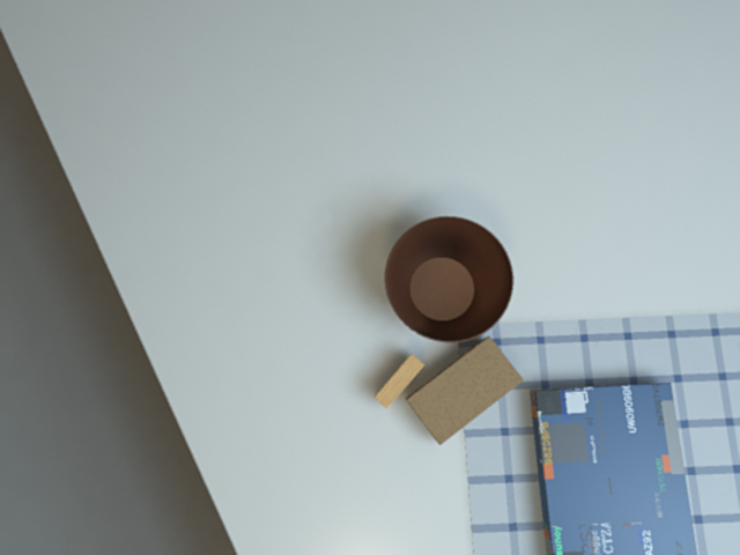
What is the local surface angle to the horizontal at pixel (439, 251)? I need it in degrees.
Around 53 degrees.
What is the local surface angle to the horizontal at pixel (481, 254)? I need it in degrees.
Around 62 degrees.
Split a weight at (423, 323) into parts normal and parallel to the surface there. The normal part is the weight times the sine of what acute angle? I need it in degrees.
Around 32 degrees.
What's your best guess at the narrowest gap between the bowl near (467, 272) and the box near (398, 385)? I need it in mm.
Around 26 millimeters.
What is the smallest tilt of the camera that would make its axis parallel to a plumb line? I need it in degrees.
Around 11 degrees.
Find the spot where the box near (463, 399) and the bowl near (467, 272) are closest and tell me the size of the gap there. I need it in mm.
Around 15 millimeters.
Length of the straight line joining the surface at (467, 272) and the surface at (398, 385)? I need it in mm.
Around 155 millimeters.
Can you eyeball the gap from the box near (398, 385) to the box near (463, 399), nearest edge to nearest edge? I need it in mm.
Around 9 millimeters.
